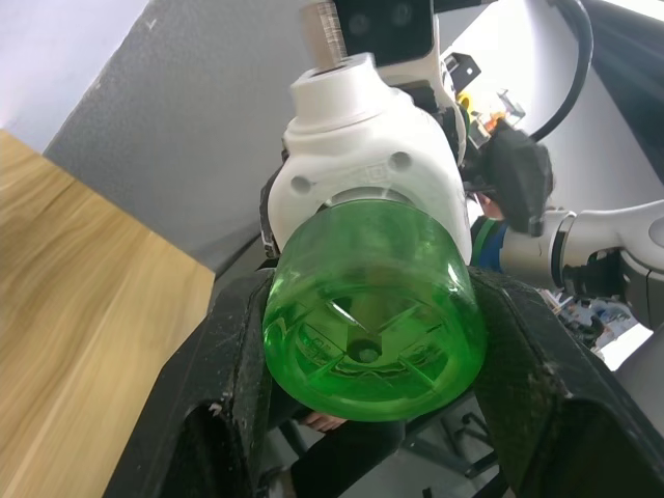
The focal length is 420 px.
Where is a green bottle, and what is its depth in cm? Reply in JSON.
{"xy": [375, 332], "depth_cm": 7.9}
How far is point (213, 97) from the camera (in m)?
0.712
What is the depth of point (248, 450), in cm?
6.5
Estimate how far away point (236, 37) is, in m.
0.667
